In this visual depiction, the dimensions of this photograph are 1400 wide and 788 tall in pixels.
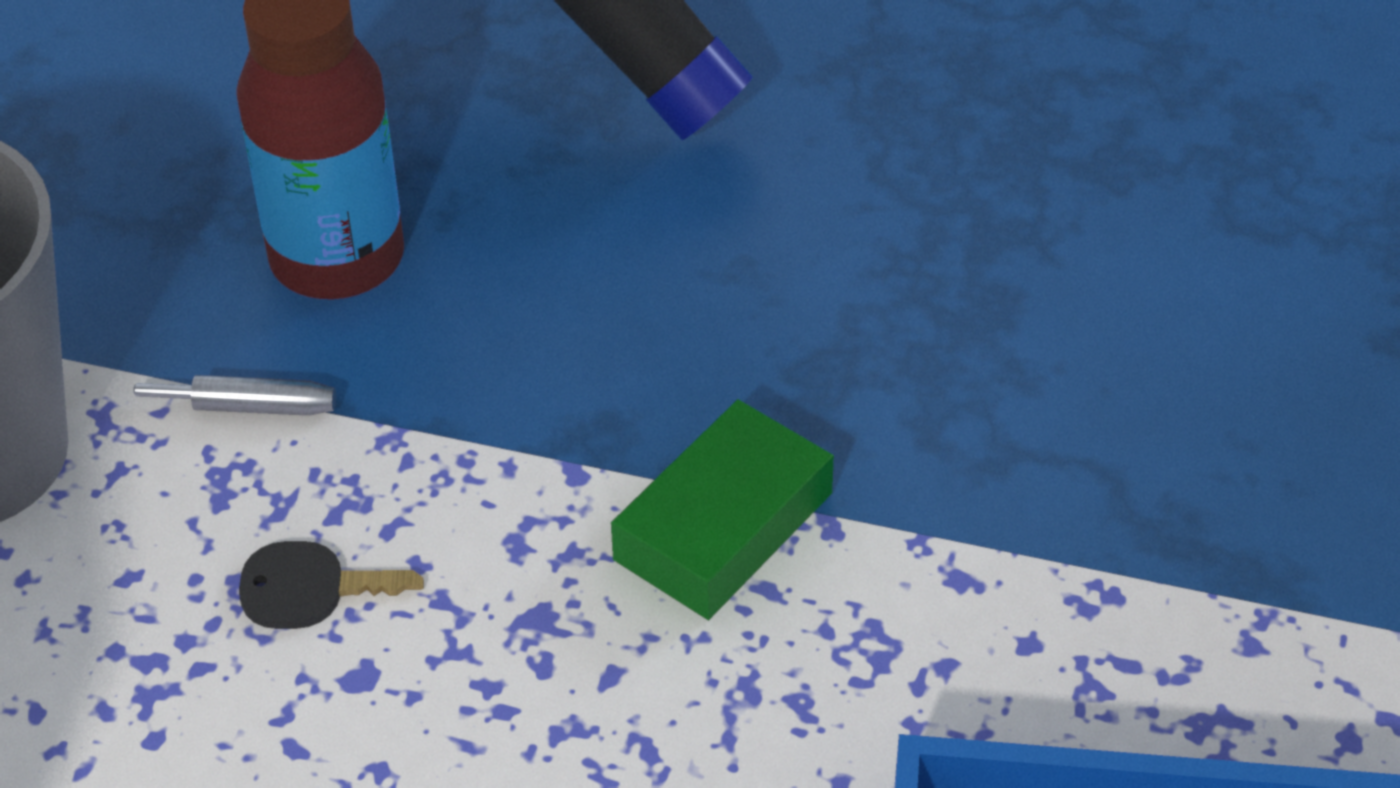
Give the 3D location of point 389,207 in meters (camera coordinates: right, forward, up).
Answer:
(-0.093, 0.798, 0.056)

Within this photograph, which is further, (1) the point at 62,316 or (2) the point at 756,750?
(1) the point at 62,316

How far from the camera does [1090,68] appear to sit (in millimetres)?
874

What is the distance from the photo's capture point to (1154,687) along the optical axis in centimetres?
71.1

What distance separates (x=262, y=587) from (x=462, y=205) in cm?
15.9

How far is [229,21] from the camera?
893 millimetres

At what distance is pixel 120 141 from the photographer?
33.68 inches

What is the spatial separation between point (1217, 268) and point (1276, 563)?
113 mm

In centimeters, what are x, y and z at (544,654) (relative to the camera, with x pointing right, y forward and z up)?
(-4.2, 72.0, -7.1)

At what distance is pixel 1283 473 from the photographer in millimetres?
760

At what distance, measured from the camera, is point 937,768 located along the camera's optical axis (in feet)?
2.171

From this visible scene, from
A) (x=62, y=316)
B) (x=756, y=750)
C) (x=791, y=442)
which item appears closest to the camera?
(x=756, y=750)

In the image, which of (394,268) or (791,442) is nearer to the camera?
(791,442)

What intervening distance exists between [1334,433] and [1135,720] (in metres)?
0.121

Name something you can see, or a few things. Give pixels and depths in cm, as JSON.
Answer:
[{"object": "bottle", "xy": [319, 149], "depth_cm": 76.2}, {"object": "plug", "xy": [248, 395], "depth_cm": 77.1}]

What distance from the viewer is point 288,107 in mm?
754

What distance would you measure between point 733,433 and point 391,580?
10.4 cm

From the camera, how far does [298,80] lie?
0.750 m
